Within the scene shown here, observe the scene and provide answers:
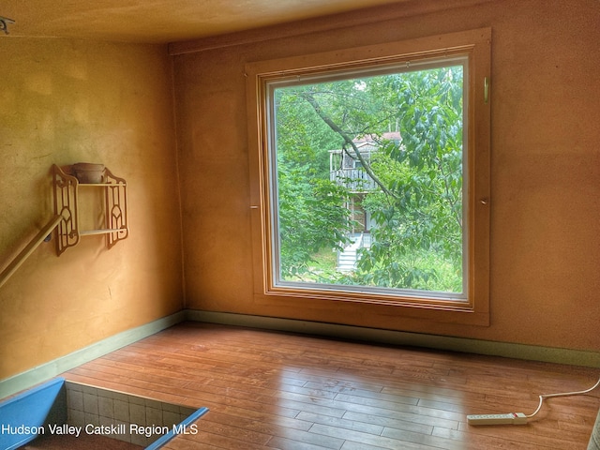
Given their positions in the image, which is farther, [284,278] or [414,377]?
[284,278]

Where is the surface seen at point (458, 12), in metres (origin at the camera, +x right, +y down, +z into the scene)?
(1.07, -1.44, 3.04)

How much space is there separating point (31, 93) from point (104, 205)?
0.92 meters

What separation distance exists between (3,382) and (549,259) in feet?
11.6

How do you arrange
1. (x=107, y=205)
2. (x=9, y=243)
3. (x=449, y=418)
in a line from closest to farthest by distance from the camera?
1. (x=449, y=418)
2. (x=9, y=243)
3. (x=107, y=205)

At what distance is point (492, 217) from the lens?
3066mm

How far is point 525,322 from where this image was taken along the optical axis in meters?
3.04

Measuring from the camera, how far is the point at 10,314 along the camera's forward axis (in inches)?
110

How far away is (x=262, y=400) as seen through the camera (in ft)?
8.43

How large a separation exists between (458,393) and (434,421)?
370 mm

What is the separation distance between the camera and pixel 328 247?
373cm

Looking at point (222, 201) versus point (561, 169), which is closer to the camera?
point (561, 169)

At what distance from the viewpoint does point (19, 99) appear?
284 centimetres

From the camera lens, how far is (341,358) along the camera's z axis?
3.15 metres

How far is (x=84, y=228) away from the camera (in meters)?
3.29

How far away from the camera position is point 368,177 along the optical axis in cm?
352

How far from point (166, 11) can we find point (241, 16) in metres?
0.57

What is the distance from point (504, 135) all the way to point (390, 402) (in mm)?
1868

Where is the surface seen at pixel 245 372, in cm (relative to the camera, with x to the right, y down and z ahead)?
(-36, 97, 296)

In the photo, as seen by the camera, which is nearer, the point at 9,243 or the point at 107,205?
the point at 9,243

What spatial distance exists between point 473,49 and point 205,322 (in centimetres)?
311

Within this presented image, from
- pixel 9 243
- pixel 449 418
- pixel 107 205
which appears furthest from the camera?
pixel 107 205

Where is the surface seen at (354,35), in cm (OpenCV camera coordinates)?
(41, -142, 337)
